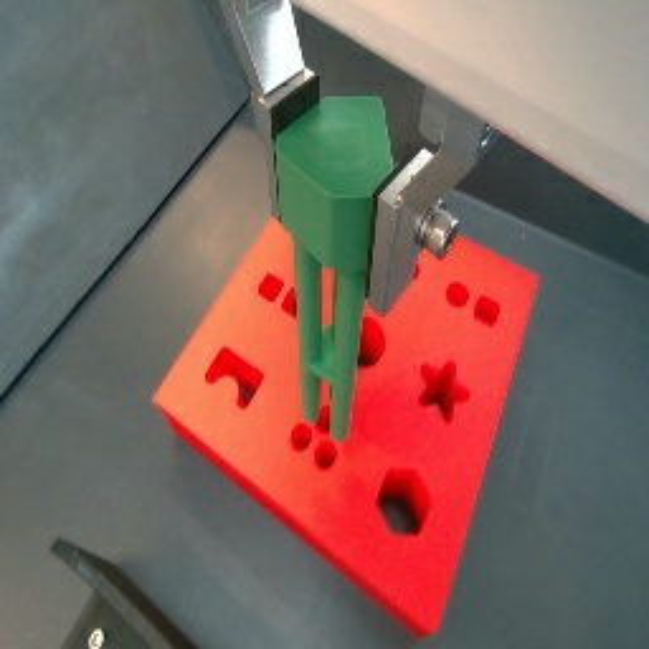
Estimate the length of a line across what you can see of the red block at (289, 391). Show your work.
Physical size ≈ 23.4 cm
Endpoints: (179, 360), (491, 450)
Size in pixels = √((491 - 179)² + (450 - 360)²) = 325 px
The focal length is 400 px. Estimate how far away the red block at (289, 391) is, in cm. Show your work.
Distance from the camera = focal length · physical size / size in pixels = 400 · 23.4 / 325 = 28.8 cm
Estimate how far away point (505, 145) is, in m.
0.380
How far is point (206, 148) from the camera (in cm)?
48.5
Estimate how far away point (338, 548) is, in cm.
24.8
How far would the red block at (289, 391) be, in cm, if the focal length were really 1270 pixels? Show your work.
Distance from the camera = focal length · physical size / size in pixels = 1270 · 23.4 / 325 = 91.4 cm
